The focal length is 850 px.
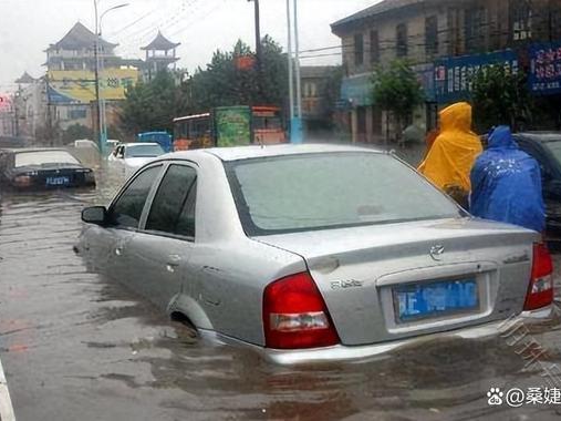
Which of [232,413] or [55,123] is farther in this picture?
[55,123]

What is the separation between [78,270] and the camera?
6830 millimetres

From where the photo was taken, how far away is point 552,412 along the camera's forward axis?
326 centimetres

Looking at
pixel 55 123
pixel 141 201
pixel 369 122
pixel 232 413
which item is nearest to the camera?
pixel 232 413

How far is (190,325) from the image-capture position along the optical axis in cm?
401

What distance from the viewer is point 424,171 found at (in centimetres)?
783

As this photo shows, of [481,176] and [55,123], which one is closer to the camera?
[481,176]

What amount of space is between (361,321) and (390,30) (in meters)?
28.2

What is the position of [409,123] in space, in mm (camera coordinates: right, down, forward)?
(4177, -2804, 27699)

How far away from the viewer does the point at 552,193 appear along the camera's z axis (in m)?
9.65

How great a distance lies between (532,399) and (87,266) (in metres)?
3.78

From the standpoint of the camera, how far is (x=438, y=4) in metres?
26.6

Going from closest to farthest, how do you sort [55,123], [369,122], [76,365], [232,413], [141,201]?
[232,413] < [76,365] < [141,201] < [369,122] < [55,123]

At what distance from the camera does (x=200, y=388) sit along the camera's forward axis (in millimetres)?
3654

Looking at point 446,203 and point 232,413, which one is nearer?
point 232,413

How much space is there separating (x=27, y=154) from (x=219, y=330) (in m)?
16.0

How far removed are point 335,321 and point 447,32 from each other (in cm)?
2510

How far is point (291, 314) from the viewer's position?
3.34 m

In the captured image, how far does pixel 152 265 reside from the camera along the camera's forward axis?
4.58m

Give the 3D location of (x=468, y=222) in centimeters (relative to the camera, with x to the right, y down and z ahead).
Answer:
(89, 6, 409)

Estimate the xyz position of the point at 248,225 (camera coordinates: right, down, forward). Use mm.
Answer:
(-146, 68, 3869)

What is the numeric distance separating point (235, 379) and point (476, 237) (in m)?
1.19

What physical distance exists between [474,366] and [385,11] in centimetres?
2764
